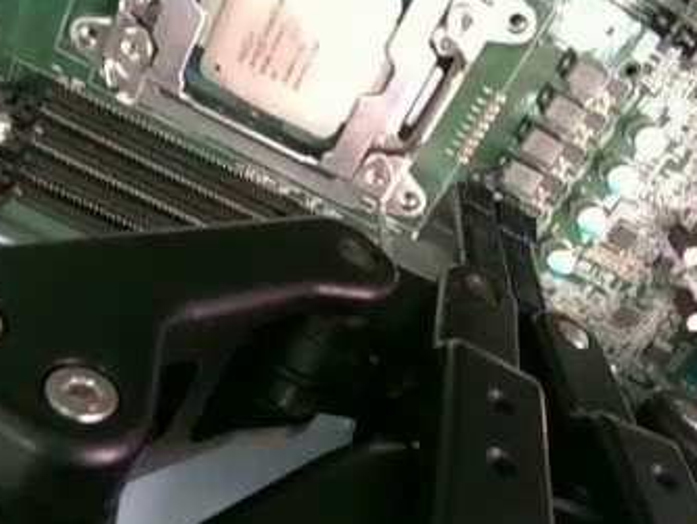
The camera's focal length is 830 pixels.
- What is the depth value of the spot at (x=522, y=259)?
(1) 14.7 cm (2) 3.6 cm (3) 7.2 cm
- 1
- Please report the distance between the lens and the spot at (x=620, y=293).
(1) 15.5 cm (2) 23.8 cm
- 2
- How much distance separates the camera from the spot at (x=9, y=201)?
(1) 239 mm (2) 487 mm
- 1
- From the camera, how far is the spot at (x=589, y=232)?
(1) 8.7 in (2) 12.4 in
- 1
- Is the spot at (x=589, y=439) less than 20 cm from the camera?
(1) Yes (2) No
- 1
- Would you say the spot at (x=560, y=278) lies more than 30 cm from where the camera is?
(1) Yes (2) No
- 2
